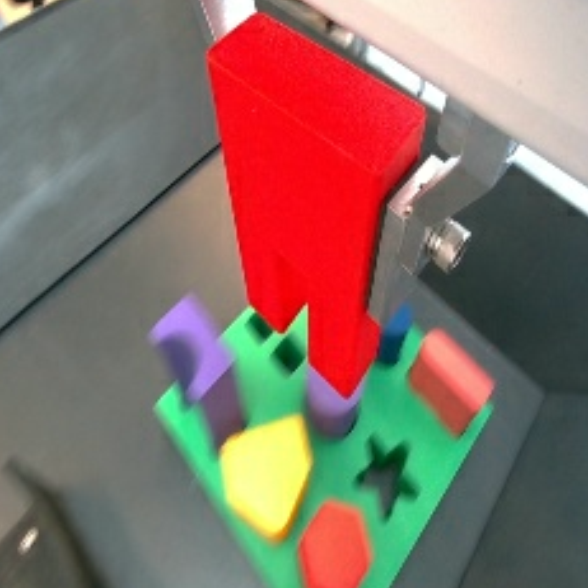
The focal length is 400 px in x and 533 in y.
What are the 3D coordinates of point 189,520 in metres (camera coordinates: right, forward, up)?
(-0.101, 0.381, -0.164)

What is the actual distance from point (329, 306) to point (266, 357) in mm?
247

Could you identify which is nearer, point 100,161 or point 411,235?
point 411,235

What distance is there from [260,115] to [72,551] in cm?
33.9

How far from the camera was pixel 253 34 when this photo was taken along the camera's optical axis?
12.8 cm

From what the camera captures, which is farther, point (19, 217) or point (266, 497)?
point (19, 217)

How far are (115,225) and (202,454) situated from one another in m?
0.287

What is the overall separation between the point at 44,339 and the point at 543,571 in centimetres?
53.1

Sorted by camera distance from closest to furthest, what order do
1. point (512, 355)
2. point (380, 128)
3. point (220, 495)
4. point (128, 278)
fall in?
point (380, 128) → point (220, 495) → point (512, 355) → point (128, 278)

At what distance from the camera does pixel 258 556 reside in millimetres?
324

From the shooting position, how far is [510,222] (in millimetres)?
387

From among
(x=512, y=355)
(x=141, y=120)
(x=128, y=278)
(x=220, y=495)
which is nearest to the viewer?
(x=220, y=495)

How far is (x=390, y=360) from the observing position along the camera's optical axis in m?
0.386

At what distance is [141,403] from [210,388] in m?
0.190

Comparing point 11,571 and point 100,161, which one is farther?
point 100,161

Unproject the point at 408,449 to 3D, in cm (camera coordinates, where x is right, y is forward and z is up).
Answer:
(10.4, 36.0, -10.6)

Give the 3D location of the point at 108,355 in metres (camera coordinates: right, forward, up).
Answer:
(-0.213, 0.453, -0.053)

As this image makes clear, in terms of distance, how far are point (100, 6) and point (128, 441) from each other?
1.381 feet

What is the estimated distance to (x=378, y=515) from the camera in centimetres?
33.6

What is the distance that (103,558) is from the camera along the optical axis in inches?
14.40

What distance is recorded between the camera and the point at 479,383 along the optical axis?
332 millimetres

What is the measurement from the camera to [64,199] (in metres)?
0.494

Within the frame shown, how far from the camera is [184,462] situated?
40.4 centimetres
